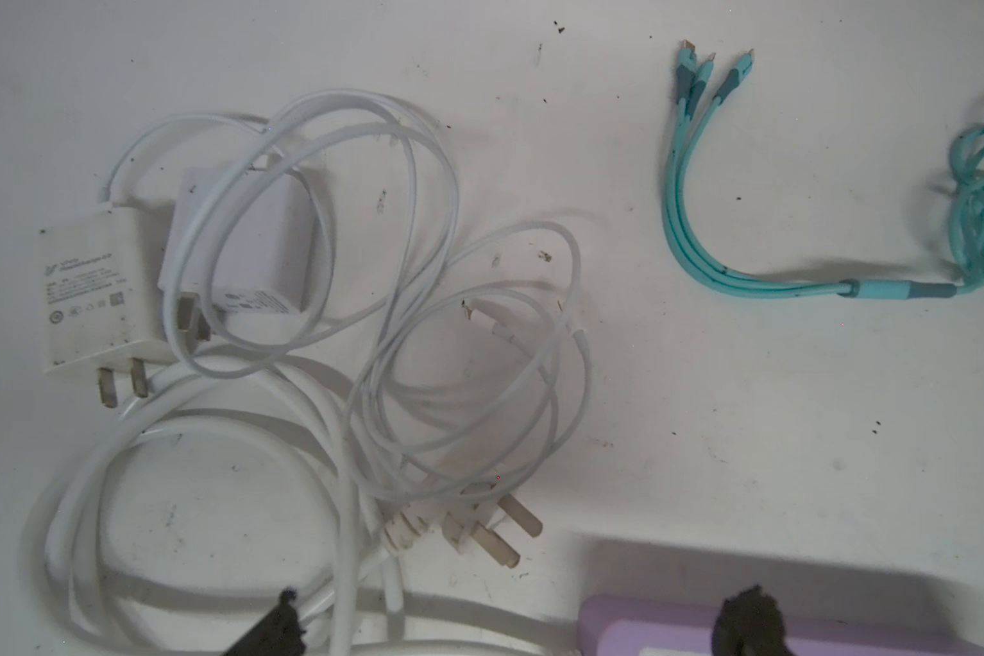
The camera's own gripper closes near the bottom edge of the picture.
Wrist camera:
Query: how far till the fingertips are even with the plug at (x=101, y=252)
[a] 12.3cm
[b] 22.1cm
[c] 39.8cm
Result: a
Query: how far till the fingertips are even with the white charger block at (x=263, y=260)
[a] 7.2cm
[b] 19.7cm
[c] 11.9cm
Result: c
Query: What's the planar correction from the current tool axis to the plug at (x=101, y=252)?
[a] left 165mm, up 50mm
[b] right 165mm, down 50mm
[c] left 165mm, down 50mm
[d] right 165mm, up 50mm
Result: a
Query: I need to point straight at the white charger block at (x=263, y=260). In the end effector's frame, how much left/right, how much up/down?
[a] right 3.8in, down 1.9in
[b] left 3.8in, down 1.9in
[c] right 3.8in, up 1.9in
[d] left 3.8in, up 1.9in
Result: d
